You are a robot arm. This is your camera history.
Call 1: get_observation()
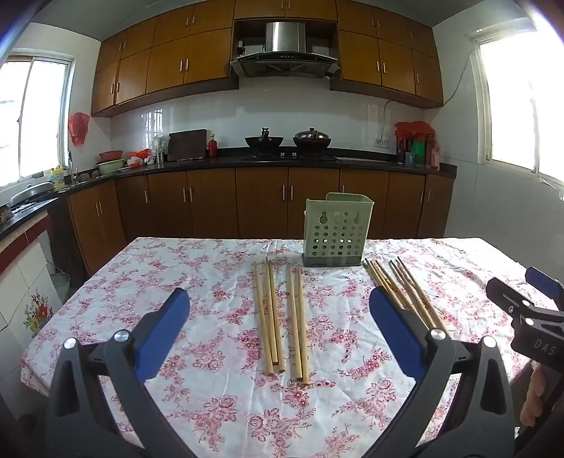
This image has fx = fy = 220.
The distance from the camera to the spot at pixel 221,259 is 1.5 feet.
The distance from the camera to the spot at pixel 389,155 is 6.4 feet.
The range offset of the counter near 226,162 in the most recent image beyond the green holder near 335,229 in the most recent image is 3.5 feet.
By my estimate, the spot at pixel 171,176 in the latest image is 4.8 feet from the camera.
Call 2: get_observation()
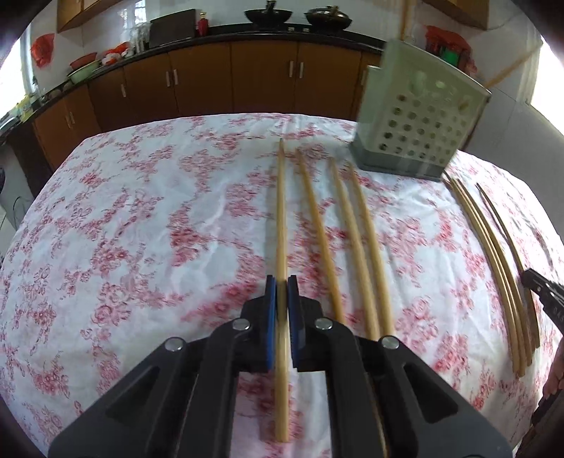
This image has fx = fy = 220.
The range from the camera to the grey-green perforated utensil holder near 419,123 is 0.5 feet.
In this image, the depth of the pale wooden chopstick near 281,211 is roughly 0.5 feet.
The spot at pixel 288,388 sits 0.3 feet from the camera.
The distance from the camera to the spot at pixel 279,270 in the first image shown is 1.4 feet.
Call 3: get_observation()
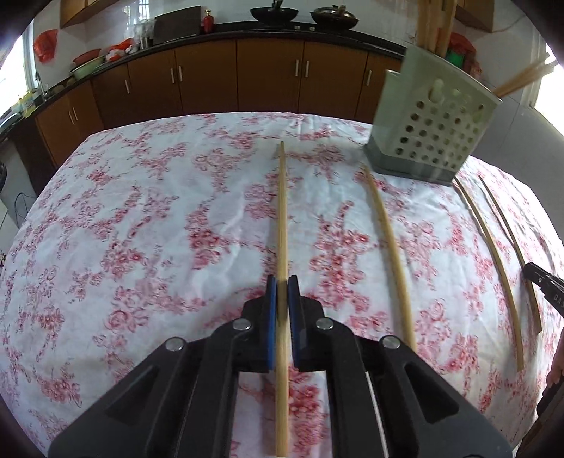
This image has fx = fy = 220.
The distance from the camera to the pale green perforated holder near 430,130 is 0.5 feet.
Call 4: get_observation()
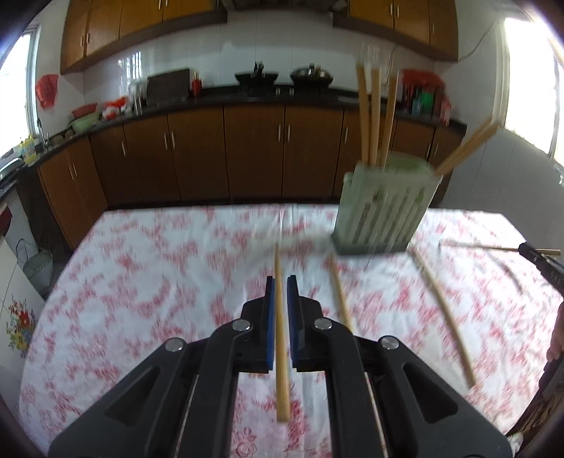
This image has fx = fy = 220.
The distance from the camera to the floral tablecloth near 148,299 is 0.7 feet.
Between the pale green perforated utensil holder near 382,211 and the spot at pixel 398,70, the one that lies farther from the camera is the spot at pixel 398,70.
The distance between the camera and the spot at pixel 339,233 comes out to 1.0 feet.
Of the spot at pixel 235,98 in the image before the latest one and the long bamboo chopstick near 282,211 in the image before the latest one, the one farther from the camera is the spot at pixel 235,98 in the image before the latest one.
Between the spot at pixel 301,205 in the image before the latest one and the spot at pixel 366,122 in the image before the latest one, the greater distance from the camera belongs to the spot at pixel 366,122 in the image before the latest one.
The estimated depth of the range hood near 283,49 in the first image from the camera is 4.4 feet.
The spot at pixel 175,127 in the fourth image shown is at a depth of 3.8 feet.
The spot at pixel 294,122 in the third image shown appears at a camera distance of 0.9 feet.
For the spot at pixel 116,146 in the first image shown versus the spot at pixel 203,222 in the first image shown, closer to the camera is the spot at pixel 203,222 in the first image shown.
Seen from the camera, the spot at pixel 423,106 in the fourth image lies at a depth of 4.5 feet.
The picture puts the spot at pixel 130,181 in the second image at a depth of 0.6 feet.
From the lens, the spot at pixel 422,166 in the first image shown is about 5.4 feet away.
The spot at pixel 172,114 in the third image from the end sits 3.8 feet from the camera.
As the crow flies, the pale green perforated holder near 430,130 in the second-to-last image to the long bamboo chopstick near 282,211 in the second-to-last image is 0.6 feet.
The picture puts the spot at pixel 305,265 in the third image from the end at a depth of 0.5 feet.
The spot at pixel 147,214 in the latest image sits 1.2 feet from the camera.
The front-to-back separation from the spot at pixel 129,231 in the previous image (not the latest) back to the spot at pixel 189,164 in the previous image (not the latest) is 0.2 feet.
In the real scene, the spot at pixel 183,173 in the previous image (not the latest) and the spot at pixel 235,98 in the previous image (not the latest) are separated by 4.0 feet, point to point.
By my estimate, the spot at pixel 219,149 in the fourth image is 4.2 feet from the camera.
